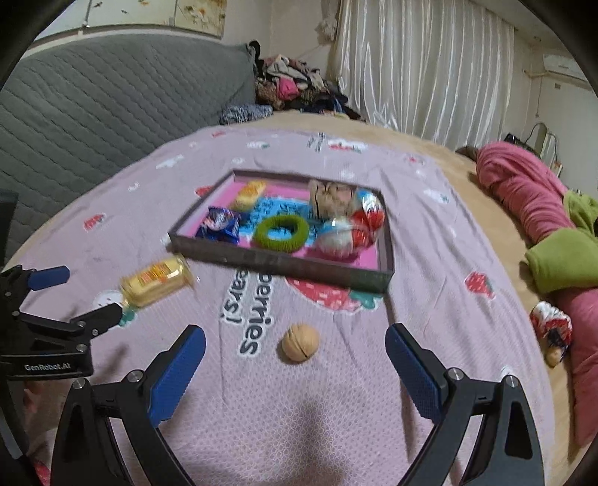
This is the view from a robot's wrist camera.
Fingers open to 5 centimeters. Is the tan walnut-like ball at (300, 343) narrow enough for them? yes
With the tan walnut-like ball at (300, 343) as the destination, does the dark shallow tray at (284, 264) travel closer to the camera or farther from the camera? closer
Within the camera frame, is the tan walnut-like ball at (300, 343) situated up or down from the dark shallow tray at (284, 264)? down
